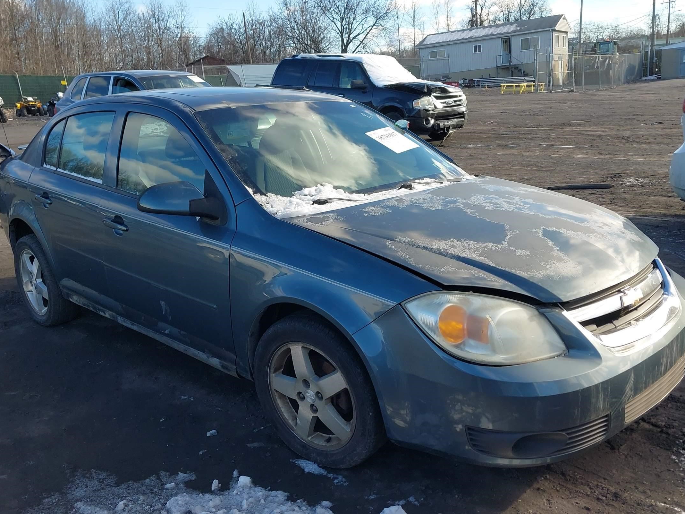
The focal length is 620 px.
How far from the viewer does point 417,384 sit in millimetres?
2363

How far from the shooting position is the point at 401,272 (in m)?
2.47

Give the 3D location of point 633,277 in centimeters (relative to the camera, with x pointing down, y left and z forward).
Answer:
(9, -125, 268)

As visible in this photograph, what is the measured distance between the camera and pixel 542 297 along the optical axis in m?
2.39

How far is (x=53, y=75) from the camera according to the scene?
50350mm

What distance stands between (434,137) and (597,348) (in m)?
12.1

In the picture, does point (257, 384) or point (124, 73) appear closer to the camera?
point (257, 384)

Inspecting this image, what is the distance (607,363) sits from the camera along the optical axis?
2.34 meters

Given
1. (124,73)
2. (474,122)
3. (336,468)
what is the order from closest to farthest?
(336,468) < (124,73) < (474,122)

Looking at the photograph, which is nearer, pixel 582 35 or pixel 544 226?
pixel 544 226

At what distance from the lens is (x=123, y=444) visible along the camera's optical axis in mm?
3186

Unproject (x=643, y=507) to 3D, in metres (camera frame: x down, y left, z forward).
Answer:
(0.99, -1.19, 2.48)

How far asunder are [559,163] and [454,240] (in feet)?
28.6

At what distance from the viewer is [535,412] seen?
2.24 metres

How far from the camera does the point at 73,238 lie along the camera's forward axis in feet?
13.5

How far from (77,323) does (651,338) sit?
410 centimetres

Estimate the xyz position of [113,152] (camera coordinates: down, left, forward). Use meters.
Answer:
(-0.65, 1.42, 3.84)

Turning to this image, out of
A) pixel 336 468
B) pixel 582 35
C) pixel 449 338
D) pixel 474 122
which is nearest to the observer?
pixel 449 338

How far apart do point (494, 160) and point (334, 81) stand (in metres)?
4.35

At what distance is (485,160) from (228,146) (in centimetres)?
890

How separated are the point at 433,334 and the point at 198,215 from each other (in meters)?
1.37

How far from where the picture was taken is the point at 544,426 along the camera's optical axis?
2.27m

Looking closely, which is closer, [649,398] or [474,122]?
[649,398]
